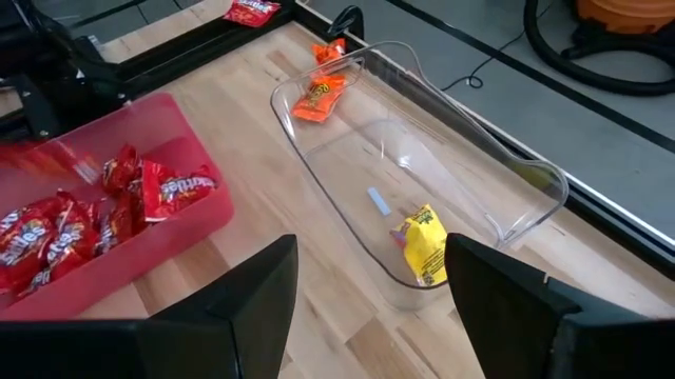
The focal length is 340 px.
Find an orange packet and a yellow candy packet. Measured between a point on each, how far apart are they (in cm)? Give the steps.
Orange packet: at (312, 110), depth ≈ 46.1 cm
Yellow candy packet: at (420, 235), depth ≈ 33.4 cm
Difference in the image plane ≈ 19.2 cm
Depth difference = 46.1 - 33.4 = 12.7 cm
Straight-line distance = √(difference in the image plane² + depth difference²) = √(19.2² + 12.7²) = 23.0 cm
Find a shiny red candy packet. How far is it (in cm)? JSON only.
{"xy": [243, 15], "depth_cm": 57.7}
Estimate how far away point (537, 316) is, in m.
0.06
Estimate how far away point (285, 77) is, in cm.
52.6
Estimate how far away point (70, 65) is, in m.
0.45
